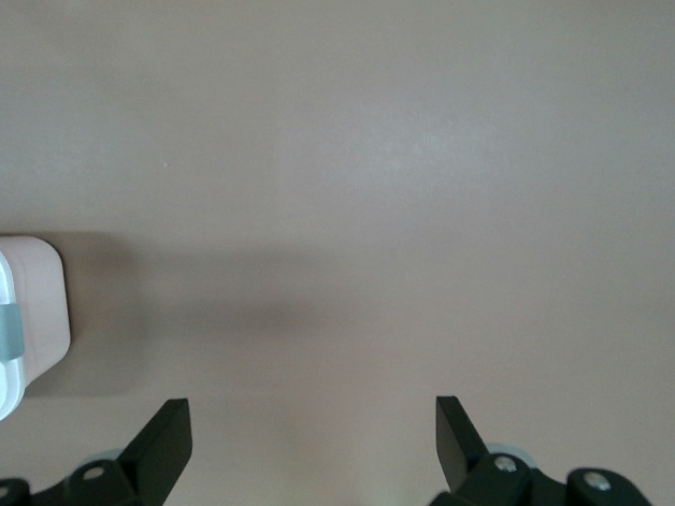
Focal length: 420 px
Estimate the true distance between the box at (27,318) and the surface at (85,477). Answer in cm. 52.0 centimeters
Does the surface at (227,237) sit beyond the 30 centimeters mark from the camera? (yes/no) yes
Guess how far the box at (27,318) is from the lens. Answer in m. 0.512 meters
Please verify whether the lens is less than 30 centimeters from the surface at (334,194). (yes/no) no
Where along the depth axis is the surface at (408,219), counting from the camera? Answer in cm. 59.1 centimeters
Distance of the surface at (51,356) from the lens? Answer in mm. 566 millimeters
